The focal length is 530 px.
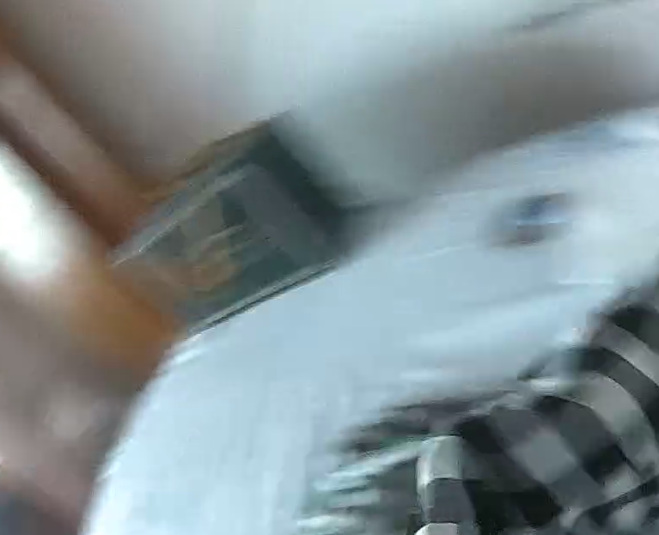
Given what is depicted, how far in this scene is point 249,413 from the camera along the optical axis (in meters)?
0.538

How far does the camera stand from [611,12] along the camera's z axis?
519 mm

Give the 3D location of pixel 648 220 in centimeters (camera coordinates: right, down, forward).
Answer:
(23.1, -4.6, 34.5)

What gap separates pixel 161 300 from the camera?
72.3cm

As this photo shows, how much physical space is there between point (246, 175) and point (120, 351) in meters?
0.740

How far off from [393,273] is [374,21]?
35.4 centimetres

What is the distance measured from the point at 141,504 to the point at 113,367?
670 mm

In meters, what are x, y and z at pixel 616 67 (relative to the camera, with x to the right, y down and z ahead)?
(0.331, -0.269, 0.561)

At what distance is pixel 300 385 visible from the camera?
507 mm

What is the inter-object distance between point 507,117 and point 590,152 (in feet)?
0.756

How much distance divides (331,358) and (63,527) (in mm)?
1205

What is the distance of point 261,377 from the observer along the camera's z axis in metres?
0.572

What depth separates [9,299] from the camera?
4.027ft

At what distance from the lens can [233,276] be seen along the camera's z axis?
677 mm

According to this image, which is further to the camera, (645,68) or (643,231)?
(645,68)

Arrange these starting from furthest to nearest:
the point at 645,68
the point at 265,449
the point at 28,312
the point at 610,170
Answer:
the point at 28,312 > the point at 645,68 > the point at 265,449 > the point at 610,170

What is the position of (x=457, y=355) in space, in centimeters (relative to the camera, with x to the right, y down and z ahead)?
(9.6, 6.6, 38.9)

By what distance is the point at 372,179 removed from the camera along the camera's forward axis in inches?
32.10

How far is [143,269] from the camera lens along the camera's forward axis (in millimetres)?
685

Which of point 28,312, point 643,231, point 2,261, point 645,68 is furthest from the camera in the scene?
point 28,312

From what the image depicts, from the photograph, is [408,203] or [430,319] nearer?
[430,319]

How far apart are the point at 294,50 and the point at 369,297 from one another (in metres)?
0.398
